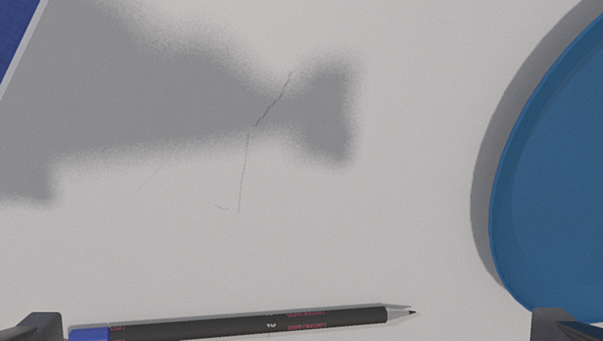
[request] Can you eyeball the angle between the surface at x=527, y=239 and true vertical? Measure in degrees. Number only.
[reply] 90
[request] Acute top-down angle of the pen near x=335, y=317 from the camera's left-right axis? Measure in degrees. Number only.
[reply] 8
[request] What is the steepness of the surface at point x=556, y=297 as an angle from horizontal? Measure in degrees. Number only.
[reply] 24
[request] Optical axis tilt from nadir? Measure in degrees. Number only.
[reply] 30
